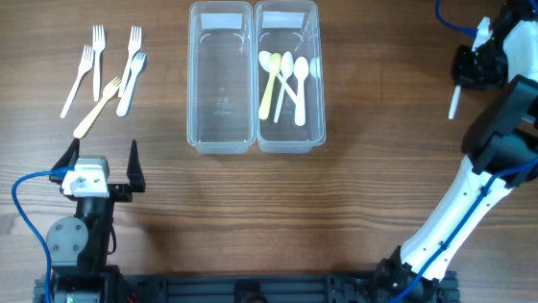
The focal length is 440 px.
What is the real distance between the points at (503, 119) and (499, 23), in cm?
25.3
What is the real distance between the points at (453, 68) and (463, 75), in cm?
2.2
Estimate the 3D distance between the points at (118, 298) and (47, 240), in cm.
18.3
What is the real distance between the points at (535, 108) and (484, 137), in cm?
8.0
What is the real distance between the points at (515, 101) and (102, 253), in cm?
61.0
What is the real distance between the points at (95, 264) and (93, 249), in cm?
4.5
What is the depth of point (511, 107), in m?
0.56
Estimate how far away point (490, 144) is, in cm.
58.3
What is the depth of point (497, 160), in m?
0.59
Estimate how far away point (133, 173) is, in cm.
69.5
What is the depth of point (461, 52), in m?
0.88
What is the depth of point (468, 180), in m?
0.61
